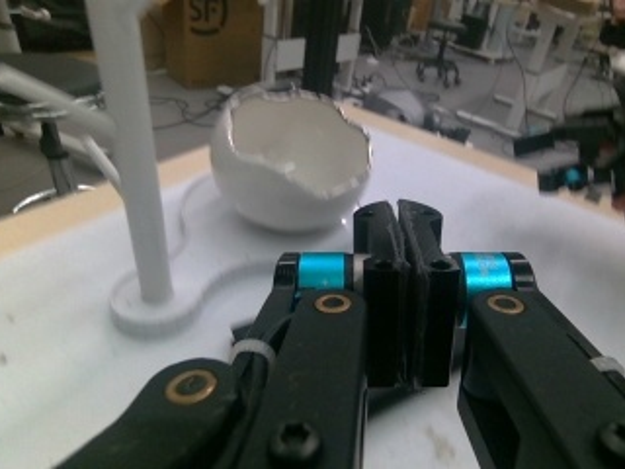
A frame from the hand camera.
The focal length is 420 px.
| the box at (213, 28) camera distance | 227 cm. |
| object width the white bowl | 13 cm. |
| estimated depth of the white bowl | 39 cm. |
